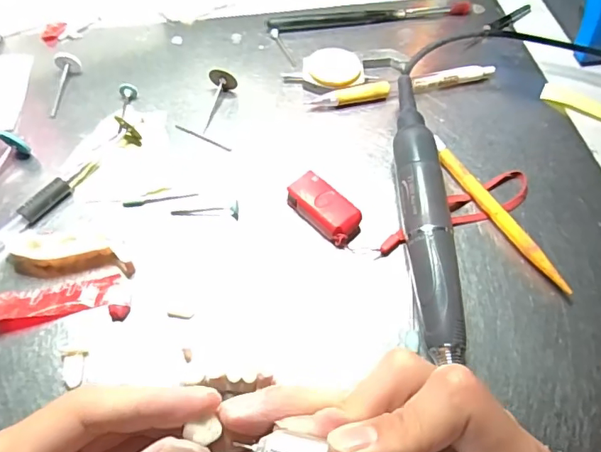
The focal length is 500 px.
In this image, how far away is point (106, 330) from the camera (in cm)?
25.7

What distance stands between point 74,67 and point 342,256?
23.7cm

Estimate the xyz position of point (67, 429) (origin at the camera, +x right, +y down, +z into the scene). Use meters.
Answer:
(-0.076, 0.066, 0.163)

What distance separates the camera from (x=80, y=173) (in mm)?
308

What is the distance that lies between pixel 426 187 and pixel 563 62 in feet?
0.679

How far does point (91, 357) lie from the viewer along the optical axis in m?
0.251

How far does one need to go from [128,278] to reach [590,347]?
251 millimetres

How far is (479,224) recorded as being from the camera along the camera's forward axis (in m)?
0.298

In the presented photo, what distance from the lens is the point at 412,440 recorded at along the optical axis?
141 mm

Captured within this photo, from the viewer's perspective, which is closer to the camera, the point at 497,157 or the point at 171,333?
the point at 171,333

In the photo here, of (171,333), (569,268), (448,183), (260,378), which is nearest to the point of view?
(260,378)

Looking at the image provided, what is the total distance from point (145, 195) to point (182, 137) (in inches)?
2.02

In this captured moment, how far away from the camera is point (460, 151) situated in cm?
32.9

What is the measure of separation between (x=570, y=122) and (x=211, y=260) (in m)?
0.271

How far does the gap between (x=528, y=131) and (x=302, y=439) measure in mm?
280

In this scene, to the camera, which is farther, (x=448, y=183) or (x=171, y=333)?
(x=448, y=183)

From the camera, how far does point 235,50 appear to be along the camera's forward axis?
383mm

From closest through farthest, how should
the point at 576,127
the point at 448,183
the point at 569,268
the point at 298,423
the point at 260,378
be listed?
1. the point at 298,423
2. the point at 260,378
3. the point at 569,268
4. the point at 448,183
5. the point at 576,127

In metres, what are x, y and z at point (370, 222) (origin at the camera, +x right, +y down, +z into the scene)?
(0.042, -0.002, 0.298)

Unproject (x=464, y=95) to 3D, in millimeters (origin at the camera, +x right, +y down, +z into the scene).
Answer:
(120, -96, 362)

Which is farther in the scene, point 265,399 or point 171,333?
point 171,333

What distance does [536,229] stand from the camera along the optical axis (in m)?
0.299

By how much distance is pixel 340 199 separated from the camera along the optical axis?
0.286 meters
